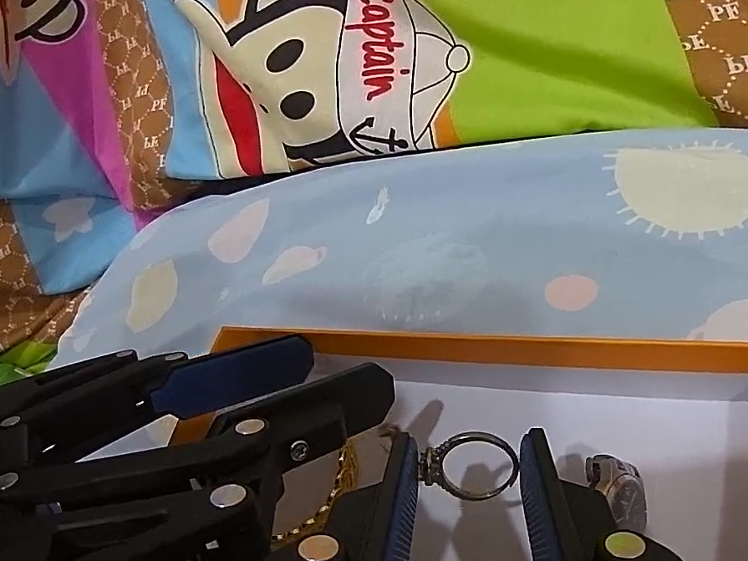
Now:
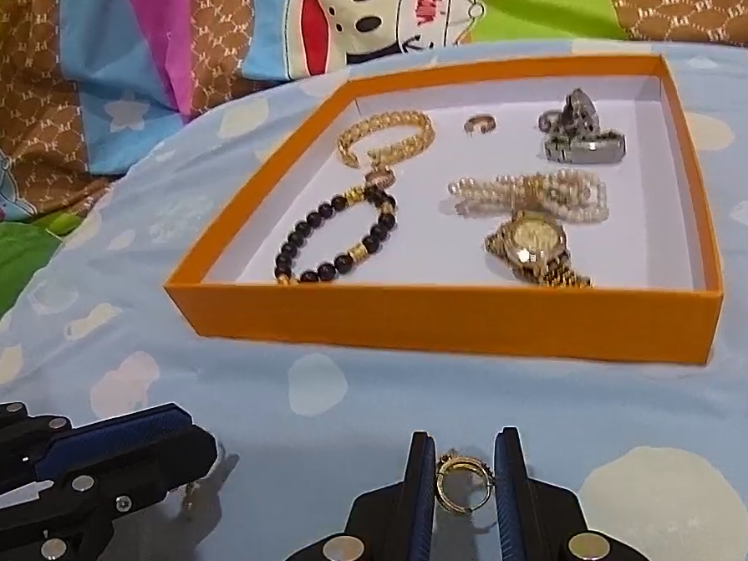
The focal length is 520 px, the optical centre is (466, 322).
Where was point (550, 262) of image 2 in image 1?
out of view
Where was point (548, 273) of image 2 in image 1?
out of view
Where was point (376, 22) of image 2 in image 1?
[308, 101]
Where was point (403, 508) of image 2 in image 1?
on the gripper
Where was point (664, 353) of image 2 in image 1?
out of view
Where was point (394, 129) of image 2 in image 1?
hidden
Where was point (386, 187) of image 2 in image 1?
out of view
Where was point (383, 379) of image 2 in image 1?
out of view
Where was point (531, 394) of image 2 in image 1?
out of view
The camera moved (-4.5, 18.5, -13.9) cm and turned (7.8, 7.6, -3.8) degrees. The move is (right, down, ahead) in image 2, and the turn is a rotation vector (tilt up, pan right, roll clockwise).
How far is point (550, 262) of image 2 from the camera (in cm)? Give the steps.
In image 1: out of view, so can't triangulate
Depth: about 18.2 cm
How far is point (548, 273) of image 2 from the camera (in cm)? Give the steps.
In image 1: out of view, so can't triangulate
Depth: about 18.4 cm
